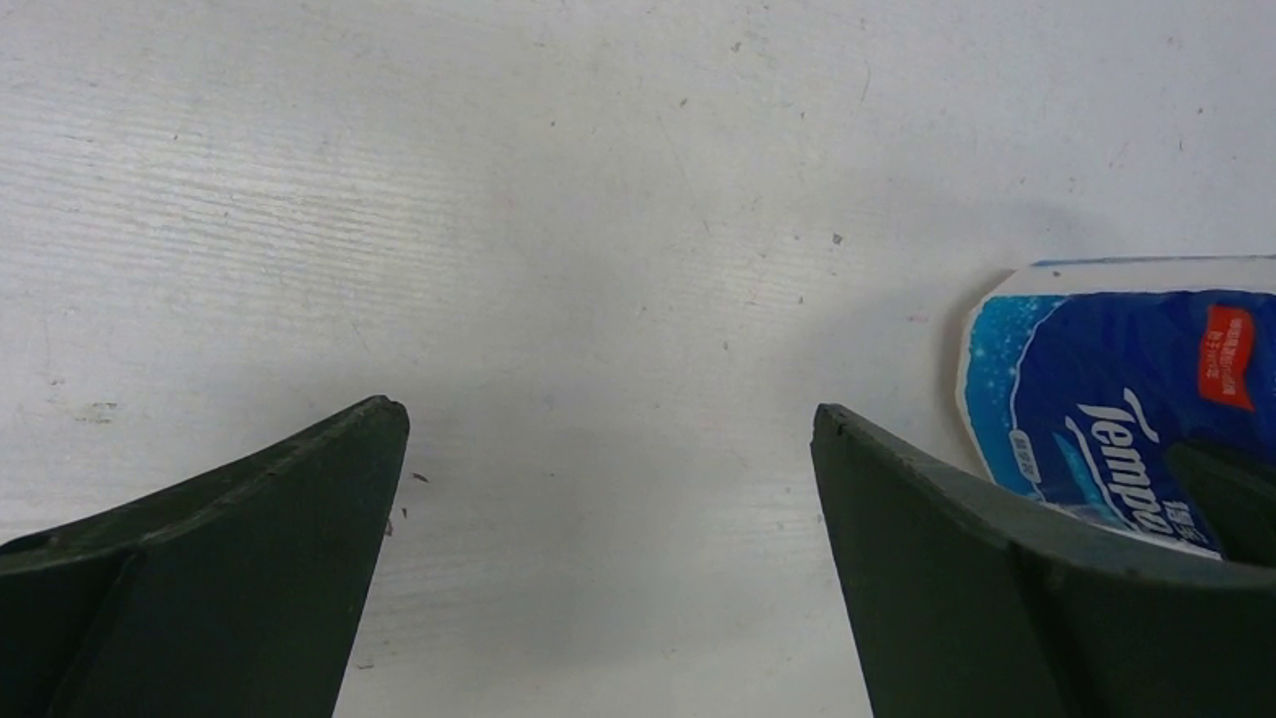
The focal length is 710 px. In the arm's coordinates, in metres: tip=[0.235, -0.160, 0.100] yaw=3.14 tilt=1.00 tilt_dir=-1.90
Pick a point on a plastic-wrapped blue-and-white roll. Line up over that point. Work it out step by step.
Plastic-wrapped blue-and-white roll: pixel (1129, 354)
Going straight down, the gripper lands at: (493, 394)
Offset right in the picture ≈ 0.192 m
Offset up in the picture ≈ 0.014 m
Picture right, in the arm's axes = (cos(yaw), sin(yaw)) = (cos(3.14), sin(3.14)) = (-1.000, 0.002)
Picture up, in the arm's axes = (-sin(yaw), cos(yaw)) = (-0.002, -1.000)
Move = offset right · picture right + offset up · picture up = 0.192 · (-1.000, 0.002) + 0.014 · (-0.002, -1.000) = (-0.192, -0.014) m
Goal = tip + move = (0.235, -0.160) + (-0.192, -0.014) = (0.043, -0.174) m
Distance to move = √((-0.192)² + (-0.014)²) = 0.193 m
Lined up before the move (within 0.02 m)? 0.193 ≥ 0.02, so no
